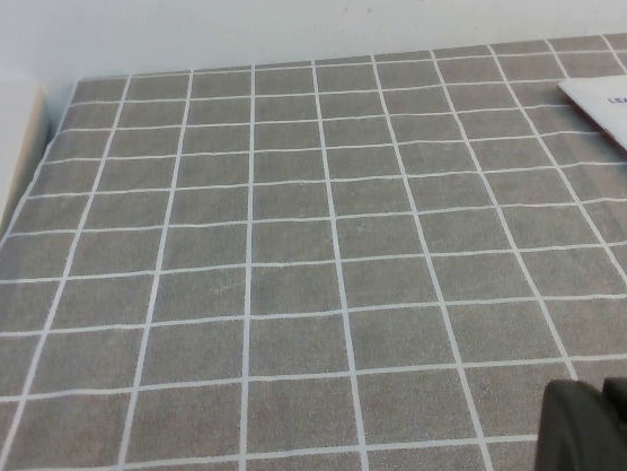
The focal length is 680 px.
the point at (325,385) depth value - 0.308 m
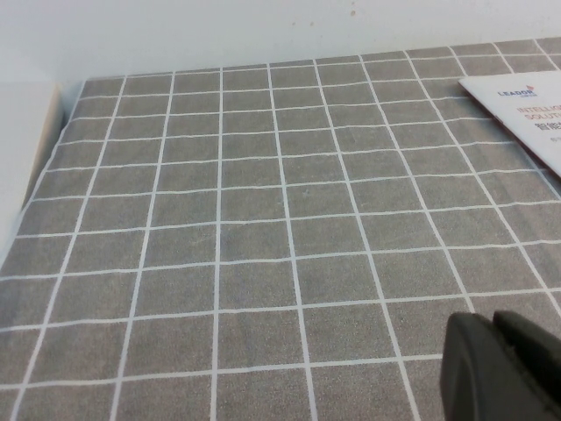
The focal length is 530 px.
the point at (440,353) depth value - 0.288 m
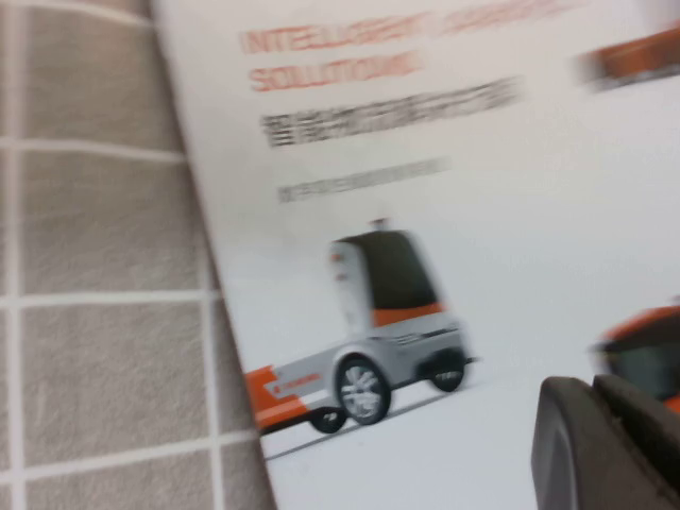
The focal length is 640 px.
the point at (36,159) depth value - 0.173 m
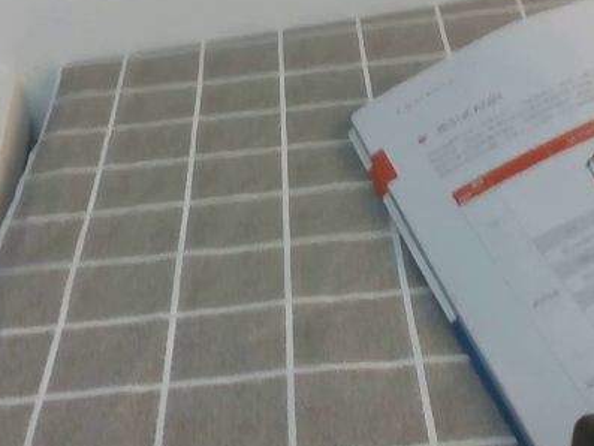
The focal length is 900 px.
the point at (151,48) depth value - 0.591 m
